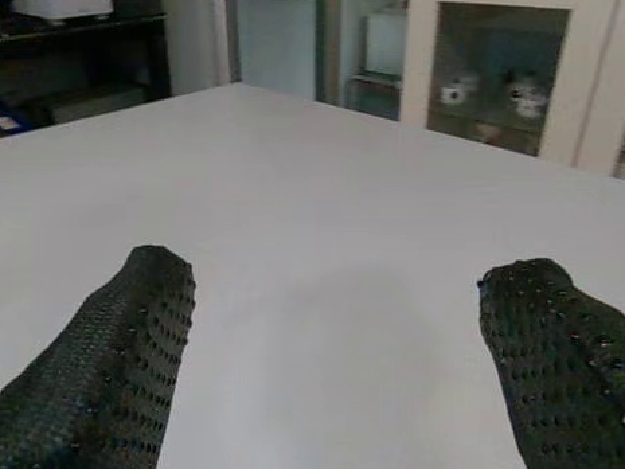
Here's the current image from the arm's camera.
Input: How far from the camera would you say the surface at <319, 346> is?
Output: 28.0 cm
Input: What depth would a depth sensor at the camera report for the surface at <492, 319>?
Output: 10.0 cm
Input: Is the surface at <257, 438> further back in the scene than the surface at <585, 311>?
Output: yes
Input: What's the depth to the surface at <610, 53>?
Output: 81.5 cm
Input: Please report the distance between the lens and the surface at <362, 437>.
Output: 22.9 cm
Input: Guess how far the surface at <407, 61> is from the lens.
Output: 102.7 cm
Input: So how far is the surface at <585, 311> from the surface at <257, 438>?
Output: 18.2 cm
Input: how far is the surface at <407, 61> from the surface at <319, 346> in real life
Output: 85.9 cm
